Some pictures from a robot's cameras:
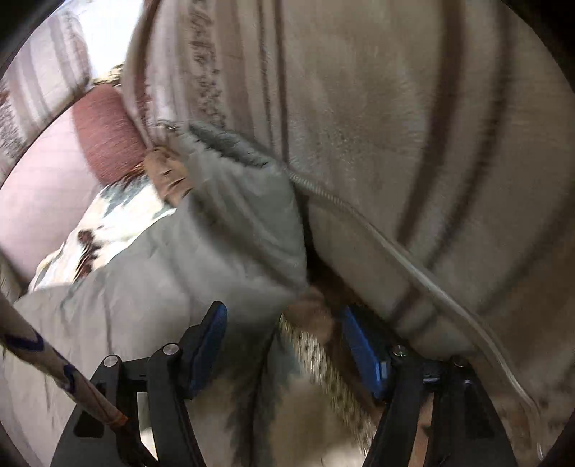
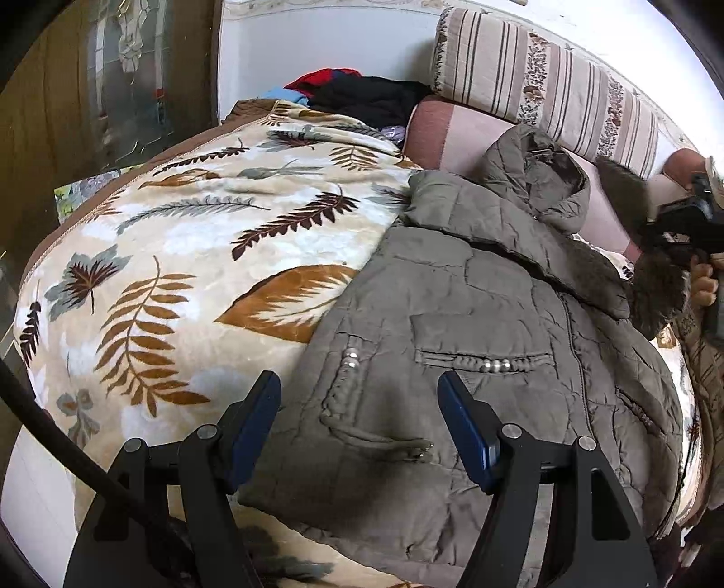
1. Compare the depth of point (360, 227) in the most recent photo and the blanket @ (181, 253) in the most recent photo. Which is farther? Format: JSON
{"value": "point (360, 227) in the most recent photo"}
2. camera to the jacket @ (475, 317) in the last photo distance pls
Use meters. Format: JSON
{"value_m": 0.246}
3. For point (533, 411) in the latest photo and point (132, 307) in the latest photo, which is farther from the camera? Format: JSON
{"value": "point (132, 307) in the latest photo"}
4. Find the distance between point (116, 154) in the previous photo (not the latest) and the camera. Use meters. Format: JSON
{"value_m": 0.284}
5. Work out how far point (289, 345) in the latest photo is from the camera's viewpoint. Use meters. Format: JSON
{"value_m": 0.229}
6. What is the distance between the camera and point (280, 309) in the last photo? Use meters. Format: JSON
{"value_m": 0.252}
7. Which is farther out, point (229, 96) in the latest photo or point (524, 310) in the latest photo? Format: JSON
{"value": "point (229, 96) in the latest photo"}
